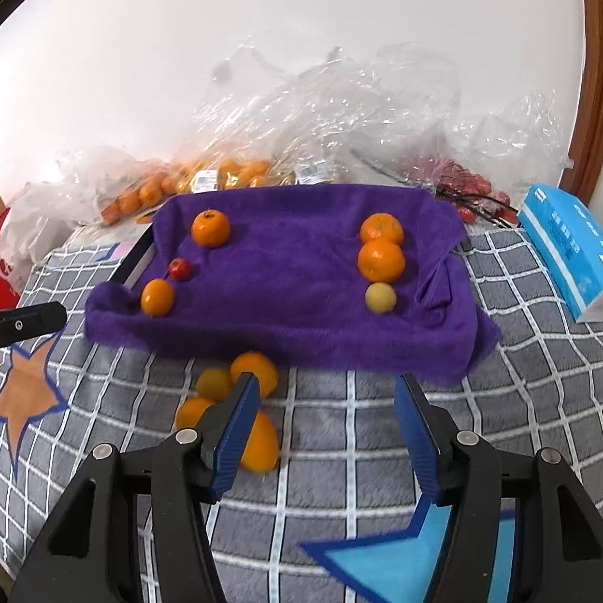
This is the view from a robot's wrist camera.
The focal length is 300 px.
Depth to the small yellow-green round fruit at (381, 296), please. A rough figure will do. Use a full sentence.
The photo places the small yellow-green round fruit at (381, 296) at a depth of 0.22 m.
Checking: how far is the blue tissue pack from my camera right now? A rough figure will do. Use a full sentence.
The z-distance from the camera to the blue tissue pack is 0.20 m.
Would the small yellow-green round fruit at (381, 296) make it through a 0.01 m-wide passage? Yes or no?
No.
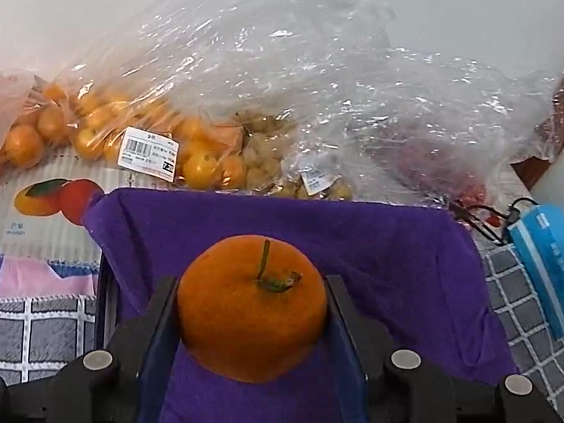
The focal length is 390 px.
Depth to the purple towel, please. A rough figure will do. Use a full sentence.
The photo places the purple towel at a depth of 0.35 m.
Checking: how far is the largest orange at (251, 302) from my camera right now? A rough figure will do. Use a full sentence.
The z-distance from the camera to the largest orange at (251, 302) is 0.09 m.
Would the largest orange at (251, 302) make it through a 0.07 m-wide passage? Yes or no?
Yes.
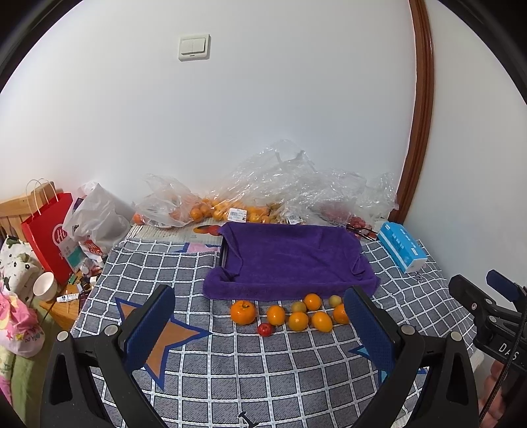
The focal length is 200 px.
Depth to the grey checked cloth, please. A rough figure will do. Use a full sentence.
The photo places the grey checked cloth at a depth of 0.23 m.
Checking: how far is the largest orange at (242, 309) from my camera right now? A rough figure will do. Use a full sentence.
The z-distance from the camera to the largest orange at (242, 309) is 0.31 m.
